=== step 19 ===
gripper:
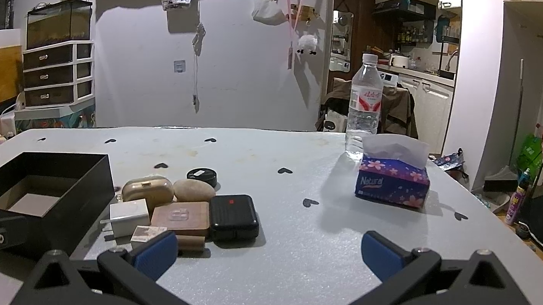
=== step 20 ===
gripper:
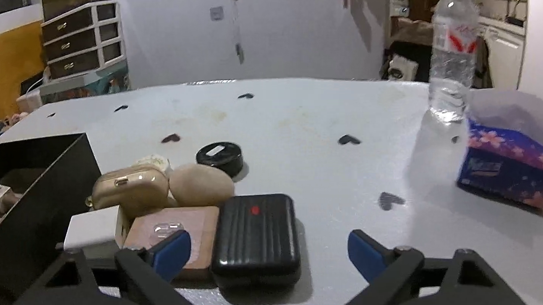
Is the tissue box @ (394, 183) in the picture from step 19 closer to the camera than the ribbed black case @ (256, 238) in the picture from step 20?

no

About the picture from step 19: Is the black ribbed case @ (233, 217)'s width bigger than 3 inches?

no

